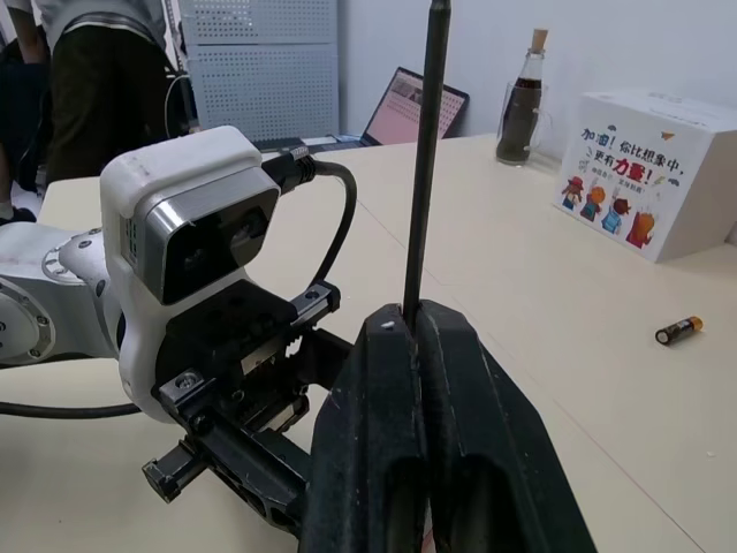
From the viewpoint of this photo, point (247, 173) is 13.8 centimeters away.
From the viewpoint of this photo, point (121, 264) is 13.5 centimeters away.
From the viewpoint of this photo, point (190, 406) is 13.9 centimeters away.
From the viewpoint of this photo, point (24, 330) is 20.2 centimeters away.
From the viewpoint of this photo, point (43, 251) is 20.6 centimeters away.
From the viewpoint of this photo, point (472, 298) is 43.5 centimeters away.
